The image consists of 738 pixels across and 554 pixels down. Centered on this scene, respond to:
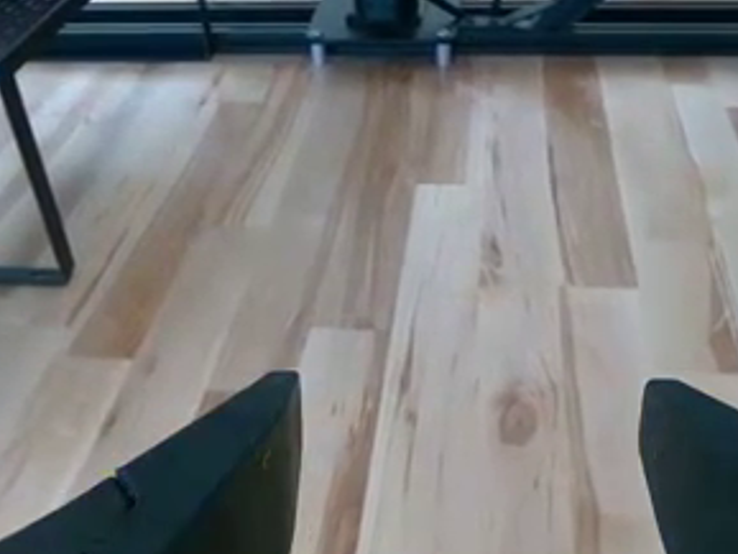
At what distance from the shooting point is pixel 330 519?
352 mm

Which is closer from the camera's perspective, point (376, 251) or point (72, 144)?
point (376, 251)

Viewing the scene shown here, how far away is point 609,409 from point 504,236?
148 millimetres

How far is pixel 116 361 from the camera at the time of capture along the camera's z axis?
1.435 ft

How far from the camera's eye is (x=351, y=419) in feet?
1.30

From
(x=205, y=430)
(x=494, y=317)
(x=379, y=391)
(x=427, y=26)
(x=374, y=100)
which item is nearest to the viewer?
(x=205, y=430)

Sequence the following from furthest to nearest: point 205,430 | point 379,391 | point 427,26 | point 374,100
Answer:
point 427,26 > point 374,100 > point 379,391 > point 205,430

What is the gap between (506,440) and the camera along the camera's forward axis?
0.38 meters

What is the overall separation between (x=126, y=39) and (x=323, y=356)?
446 mm

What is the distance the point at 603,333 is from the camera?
43.2 cm

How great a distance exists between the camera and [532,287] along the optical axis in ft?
1.52

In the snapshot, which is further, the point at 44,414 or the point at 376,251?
the point at 376,251

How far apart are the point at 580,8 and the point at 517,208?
243 millimetres

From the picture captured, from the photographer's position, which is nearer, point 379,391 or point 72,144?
point 379,391

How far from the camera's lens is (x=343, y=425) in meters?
0.39

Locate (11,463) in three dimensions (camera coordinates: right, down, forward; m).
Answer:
(-0.165, 0.086, 0.388)

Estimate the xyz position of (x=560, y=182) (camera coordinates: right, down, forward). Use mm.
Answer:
(128, -63, 548)

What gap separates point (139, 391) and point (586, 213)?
0.29m

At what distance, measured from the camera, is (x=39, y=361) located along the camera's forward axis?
441 millimetres

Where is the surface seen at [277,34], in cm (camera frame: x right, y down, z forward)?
(-8.0, -21.3, 73.1)

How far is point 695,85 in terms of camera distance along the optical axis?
2.125 ft

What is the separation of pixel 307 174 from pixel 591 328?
23.3 cm

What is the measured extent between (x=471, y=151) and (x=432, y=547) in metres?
0.32
